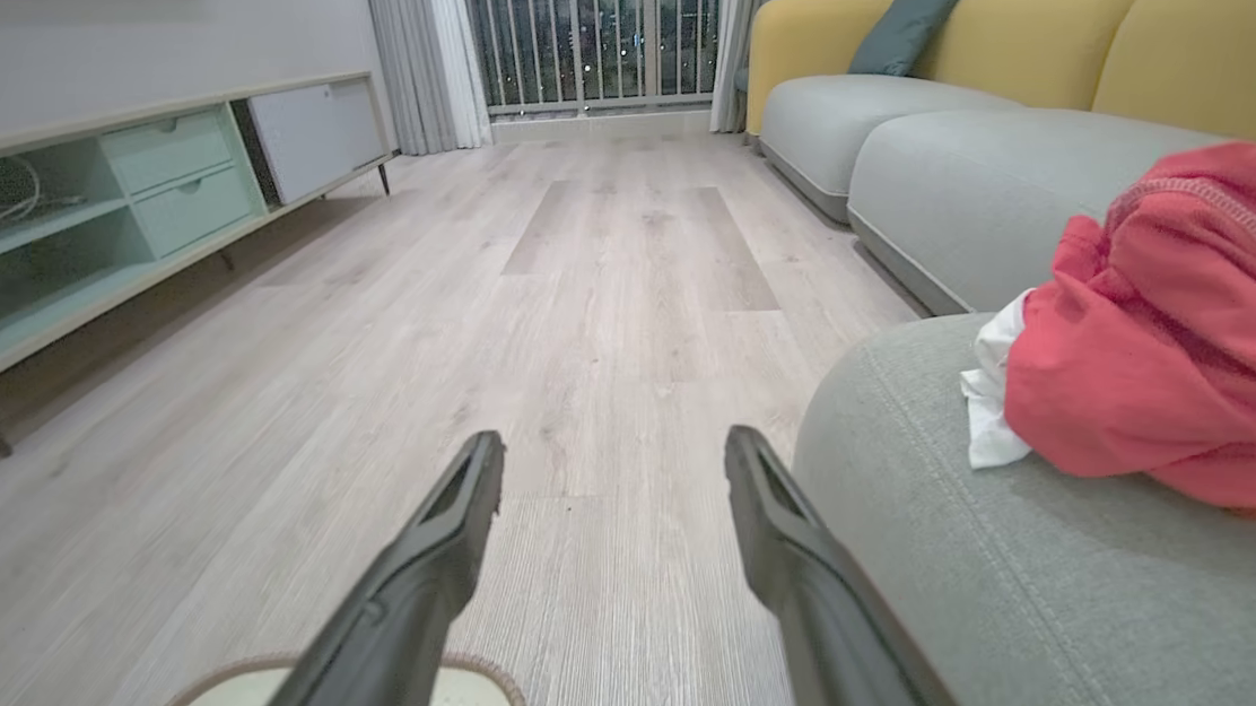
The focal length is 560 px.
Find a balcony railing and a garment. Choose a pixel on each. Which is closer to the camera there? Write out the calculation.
Balcony railing: pixel (596, 24), depth ≈ 403.9 cm
Garment: pixel (1169, 368), depth ≈ 24.0 cm
Comparison: 24.0 < 403.9
Answer: garment
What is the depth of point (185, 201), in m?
1.474
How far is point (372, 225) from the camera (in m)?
2.303
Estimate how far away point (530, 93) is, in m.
4.155
